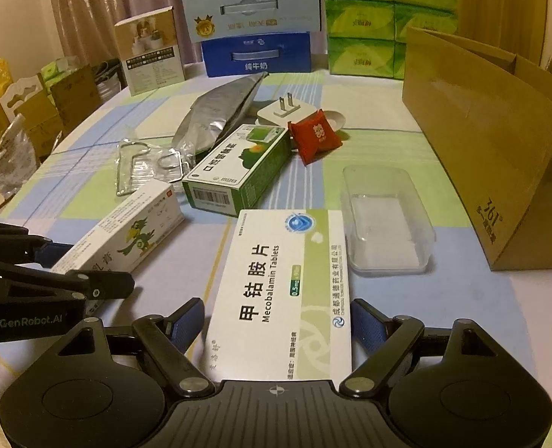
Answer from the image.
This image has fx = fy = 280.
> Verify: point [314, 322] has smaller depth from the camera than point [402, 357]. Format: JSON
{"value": false}
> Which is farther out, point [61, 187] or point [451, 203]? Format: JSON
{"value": "point [61, 187]"}
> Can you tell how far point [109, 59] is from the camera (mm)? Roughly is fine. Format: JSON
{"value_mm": 1204}
